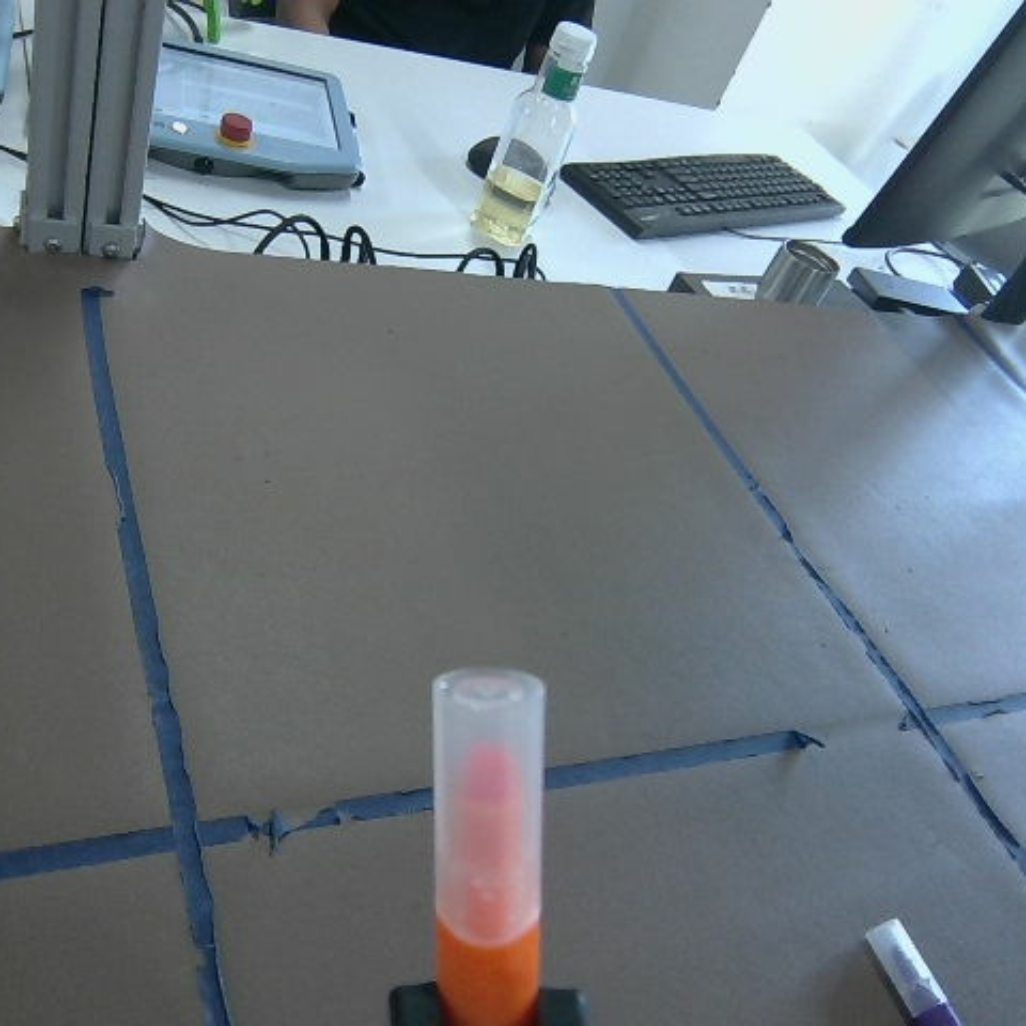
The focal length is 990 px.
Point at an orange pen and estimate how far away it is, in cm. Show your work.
Pixel: (488, 710)
Edge pixels: (437, 847), (539, 847)
Size in pixels = 539 − 437 = 102 px
Real size ≈ 1.5 cm
Depth = focal length × real size / size in pixels = 990 × 1.5 / 102 = 14.6 cm
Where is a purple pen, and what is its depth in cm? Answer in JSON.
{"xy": [896, 952], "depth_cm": 41.9}
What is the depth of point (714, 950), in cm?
40.1
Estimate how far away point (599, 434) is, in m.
0.639
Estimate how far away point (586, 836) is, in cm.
42.2
